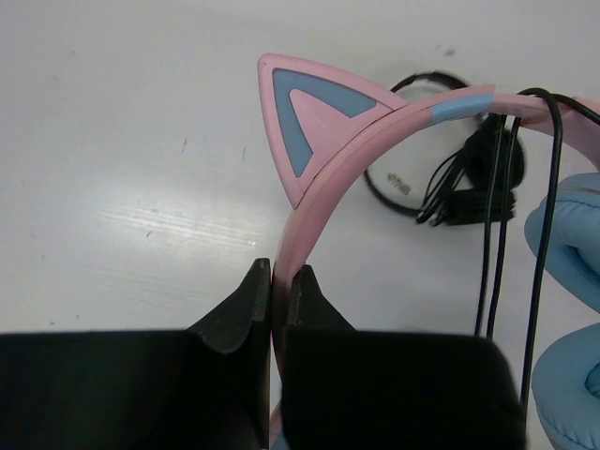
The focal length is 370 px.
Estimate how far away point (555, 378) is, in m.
0.156
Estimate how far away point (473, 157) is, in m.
0.369
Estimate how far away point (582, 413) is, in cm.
14.7
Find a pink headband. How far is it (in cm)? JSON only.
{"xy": [347, 130], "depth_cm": 12.4}
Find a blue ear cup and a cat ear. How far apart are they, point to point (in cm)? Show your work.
Blue ear cup: at (565, 384), depth ≈ 15.2 cm
Cat ear: at (317, 105), depth ≈ 12.3 cm
Difference across the image ≈ 14.9 cm
Depth difference = 15.2 − 12.3 = 2.9 cm
Total distance = √(difference across the image² + depth difference²) = √(14.9² + 2.9²) = 15.2 cm
